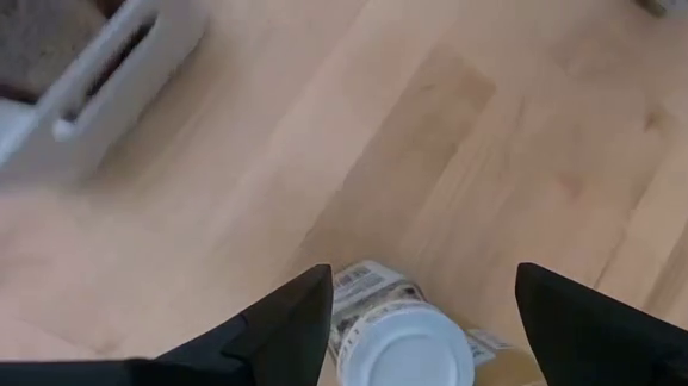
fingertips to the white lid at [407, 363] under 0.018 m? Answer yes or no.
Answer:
no
